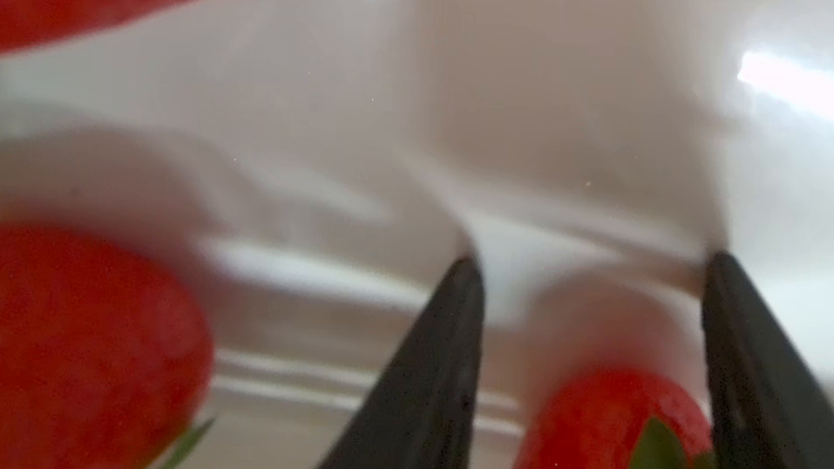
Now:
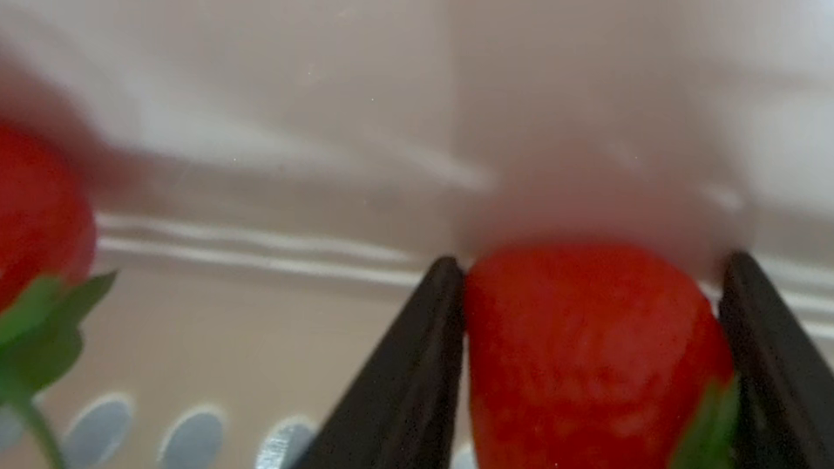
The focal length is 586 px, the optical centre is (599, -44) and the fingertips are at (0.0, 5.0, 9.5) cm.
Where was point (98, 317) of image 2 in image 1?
[192, 461]
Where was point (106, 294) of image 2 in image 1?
[200, 440]
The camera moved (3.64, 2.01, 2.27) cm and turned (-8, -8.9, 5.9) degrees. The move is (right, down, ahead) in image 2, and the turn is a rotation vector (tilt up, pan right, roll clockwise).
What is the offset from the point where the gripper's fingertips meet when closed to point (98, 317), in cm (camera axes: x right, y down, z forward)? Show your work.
In image 1: (192, 461)
Lens distortion: small
With the camera's turn undone = (192, 461) rotated by (8, 8.9, -5.9) degrees = (385, 329)
Disparity in x = 385 - 98 = 287 px
Pixels from centre = 385 - 599 = -214 px
Depth = (focal length · move right - pixels from centre · move ahead) / disparity = (586 · 3.64 - (-214) · 2.27) / 287 = (2133.04 - (-485.78)) / 287 = 2618.82 / 287 = 9.1 cm
Right of the camera ≈ -7.8 cm
Down from the camera ≈ 5.3 cm
From the fingertips = (right, down, depth) - fingertips = (-7.8, 5.3, 9.1) - (0.0, 5.0, 9.5) = (-7.8, 0.3, -0.4) cm
Between the fingers? no
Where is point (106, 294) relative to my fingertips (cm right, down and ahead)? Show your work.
In image 1: (200, 440)
Lens distortion: small
With the camera's turn undone = (200, 440) rotated by (8, 8.9, -5.9) degrees = (389, 313)
Disparity in x = 389 - 106 = 283 px
Pixels from centre = 389 - 599 = -210 px
Depth = (focal length · move right - pixels from centre · move ahead) / disparity = (586 · 3.64 - (-210) · 2.27) / 283 = (2133.04 - (-476.7)) / 283 = 2609.74 / 283 = 9.2 cm
Right of the camera ≈ -7.8 cm
Down from the camera ≈ 5.0 cm
From the fingertips = (right, down, depth) - fingertips = (-7.8, 5.0, 9.2) - (0.0, 5.0, 9.5) = (-7.8, 0.0, -0.3) cm
Between the fingers? no
